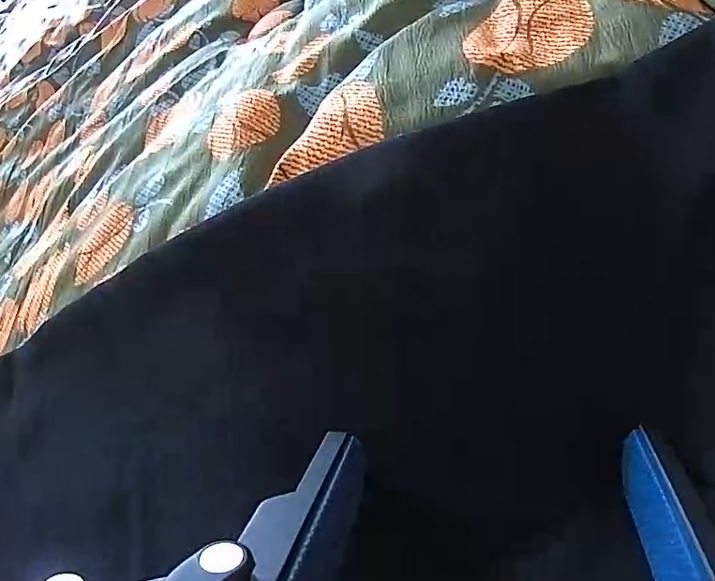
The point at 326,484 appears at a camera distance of ten centimetres.
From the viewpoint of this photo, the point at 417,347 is twelve centimetres away.
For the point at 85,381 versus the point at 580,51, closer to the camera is the point at 580,51.
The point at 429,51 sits eighteen centimetres from the camera.
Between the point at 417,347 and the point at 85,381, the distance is thirteen centimetres.
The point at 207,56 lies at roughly thirty-three centimetres from the camera.
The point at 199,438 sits fifteen centimetres from the camera.
